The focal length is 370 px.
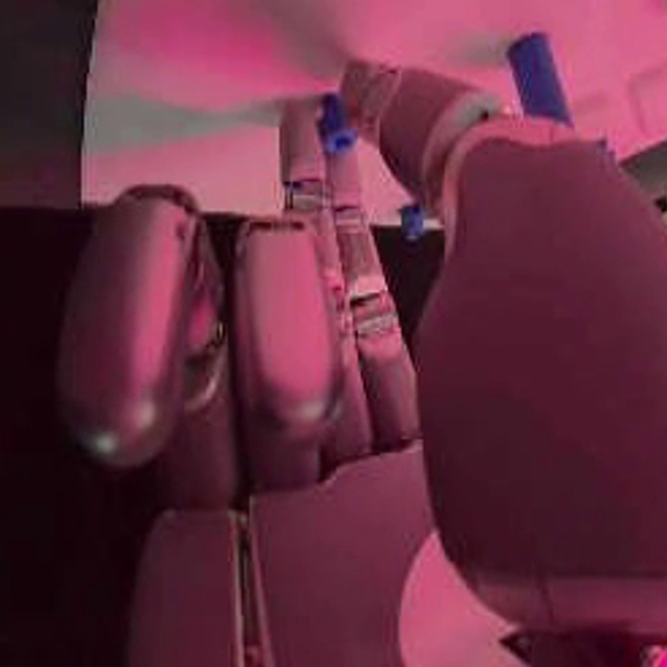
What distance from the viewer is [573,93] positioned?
0.142m

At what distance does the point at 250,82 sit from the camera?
0.113 m

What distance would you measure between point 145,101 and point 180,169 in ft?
0.169

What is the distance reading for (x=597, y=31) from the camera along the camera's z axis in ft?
0.318

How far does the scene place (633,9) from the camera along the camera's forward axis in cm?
8.3

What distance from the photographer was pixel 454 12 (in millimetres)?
90

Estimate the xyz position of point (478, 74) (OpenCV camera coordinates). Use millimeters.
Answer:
(56, -83, 122)

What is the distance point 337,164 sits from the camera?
0.442 feet

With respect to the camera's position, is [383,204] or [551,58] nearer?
[551,58]

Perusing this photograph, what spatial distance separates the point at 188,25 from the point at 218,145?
0.064m

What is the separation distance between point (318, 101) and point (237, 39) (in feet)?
0.137

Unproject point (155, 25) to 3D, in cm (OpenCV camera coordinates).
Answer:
(-5.4, -6.2, 8.2)

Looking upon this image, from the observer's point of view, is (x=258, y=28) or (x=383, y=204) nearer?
(x=258, y=28)

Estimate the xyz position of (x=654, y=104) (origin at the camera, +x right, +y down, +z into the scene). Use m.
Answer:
(0.198, -0.110, 0.147)

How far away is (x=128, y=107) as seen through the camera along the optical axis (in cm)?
11.3

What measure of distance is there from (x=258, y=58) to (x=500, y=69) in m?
0.095

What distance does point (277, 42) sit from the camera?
97mm

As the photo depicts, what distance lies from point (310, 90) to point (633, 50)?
14.9 cm

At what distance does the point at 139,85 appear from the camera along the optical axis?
103 millimetres

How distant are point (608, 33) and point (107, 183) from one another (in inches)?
9.31
